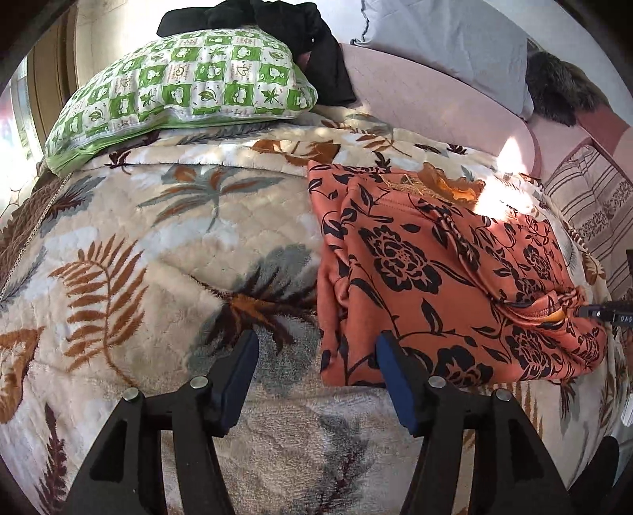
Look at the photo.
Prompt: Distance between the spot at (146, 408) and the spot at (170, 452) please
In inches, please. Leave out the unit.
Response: 3

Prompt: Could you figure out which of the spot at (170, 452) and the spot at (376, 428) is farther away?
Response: spot at (376, 428)

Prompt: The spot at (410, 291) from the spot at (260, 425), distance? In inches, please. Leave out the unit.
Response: 6

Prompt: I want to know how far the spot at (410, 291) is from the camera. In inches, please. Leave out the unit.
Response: 7

